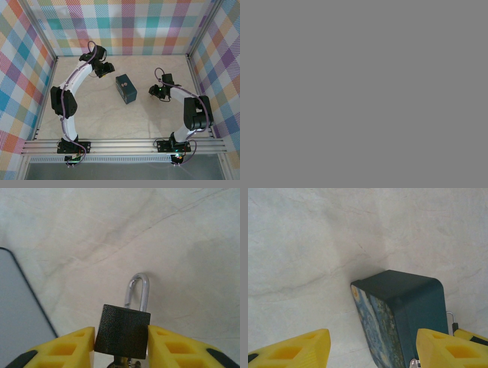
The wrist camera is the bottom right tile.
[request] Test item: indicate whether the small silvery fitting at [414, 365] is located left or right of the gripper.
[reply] Right
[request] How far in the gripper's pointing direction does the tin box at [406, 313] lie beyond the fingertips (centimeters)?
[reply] About 6.1 centimeters
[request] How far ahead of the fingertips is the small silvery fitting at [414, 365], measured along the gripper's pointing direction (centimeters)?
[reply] About 4.6 centimeters
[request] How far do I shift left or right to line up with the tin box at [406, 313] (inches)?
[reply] Right: 1.4 inches
